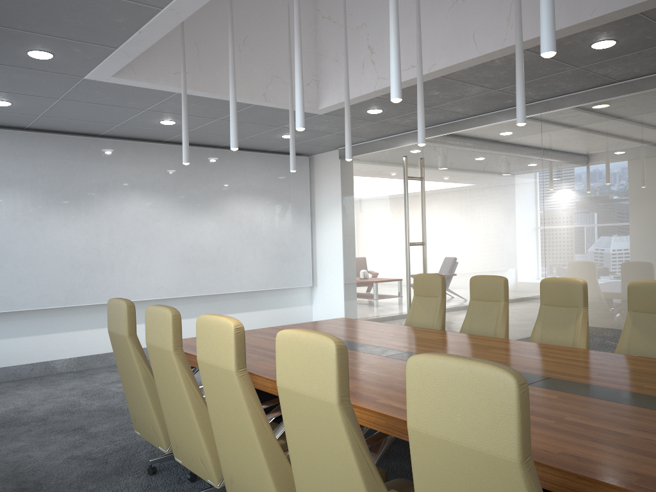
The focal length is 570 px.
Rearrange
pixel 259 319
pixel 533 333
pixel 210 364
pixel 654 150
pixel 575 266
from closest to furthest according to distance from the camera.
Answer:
pixel 210 364, pixel 533 333, pixel 654 150, pixel 575 266, pixel 259 319

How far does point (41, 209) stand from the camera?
26.1 ft

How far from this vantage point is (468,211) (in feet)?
26.6

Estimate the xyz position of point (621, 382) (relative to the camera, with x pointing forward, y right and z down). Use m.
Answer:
(3.39, 1.75, 0.82)

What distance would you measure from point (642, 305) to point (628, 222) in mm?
2108

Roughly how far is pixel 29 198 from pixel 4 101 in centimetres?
177

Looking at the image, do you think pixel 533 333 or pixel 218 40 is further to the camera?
pixel 218 40

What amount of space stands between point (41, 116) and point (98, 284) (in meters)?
2.54

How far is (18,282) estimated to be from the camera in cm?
778

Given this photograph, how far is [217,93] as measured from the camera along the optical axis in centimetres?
637

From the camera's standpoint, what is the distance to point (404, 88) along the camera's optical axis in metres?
6.42

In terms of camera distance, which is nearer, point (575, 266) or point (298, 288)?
point (575, 266)

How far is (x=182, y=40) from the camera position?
228 inches

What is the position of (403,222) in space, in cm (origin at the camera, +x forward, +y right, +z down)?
(912, 121, -38)

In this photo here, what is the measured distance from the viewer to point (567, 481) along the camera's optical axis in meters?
2.13

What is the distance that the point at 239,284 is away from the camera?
9.90 metres

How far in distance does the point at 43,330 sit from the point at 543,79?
290 inches

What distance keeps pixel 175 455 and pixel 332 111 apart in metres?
4.87

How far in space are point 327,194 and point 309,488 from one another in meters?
8.38

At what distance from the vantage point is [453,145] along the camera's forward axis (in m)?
8.30

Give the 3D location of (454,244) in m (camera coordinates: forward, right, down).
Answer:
(8.33, 1.85, -0.02)

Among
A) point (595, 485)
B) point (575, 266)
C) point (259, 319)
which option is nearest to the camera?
point (595, 485)

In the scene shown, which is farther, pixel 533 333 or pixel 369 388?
pixel 533 333
